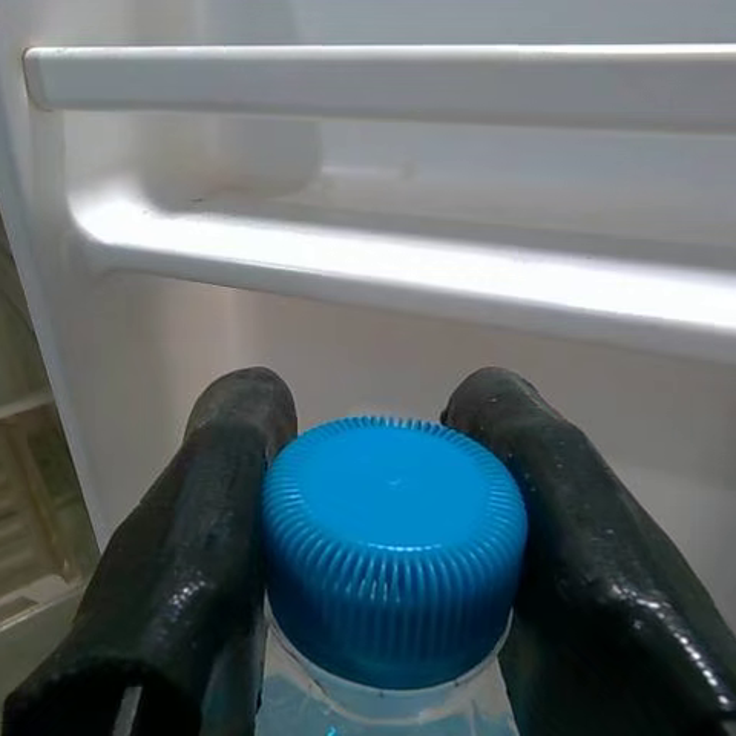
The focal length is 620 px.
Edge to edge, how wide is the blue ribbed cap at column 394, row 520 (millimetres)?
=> About 26 mm
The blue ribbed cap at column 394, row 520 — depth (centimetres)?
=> About 6.3 cm
